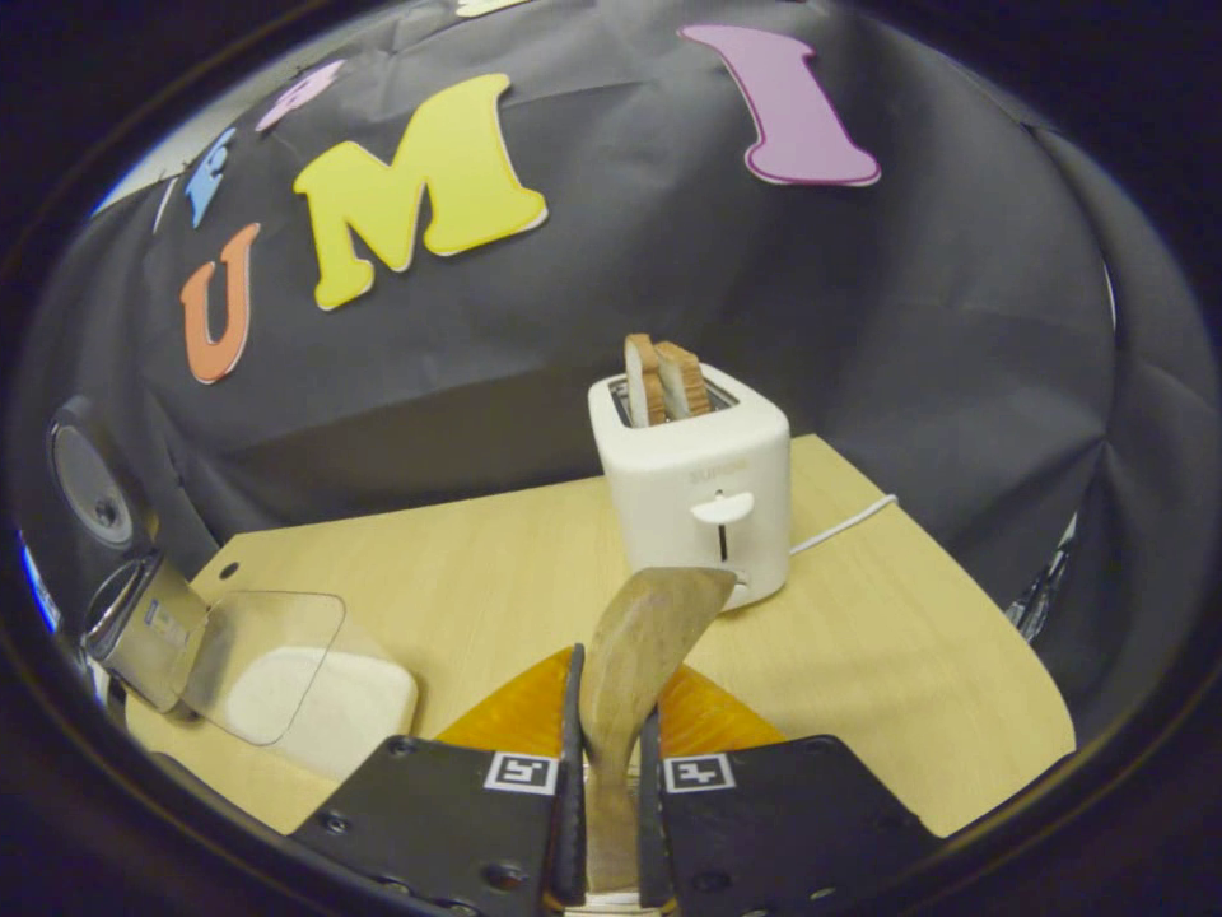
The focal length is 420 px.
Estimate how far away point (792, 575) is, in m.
0.311
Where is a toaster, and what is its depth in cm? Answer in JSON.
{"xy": [702, 496], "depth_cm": 24.9}
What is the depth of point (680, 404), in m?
0.302
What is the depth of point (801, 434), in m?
0.496
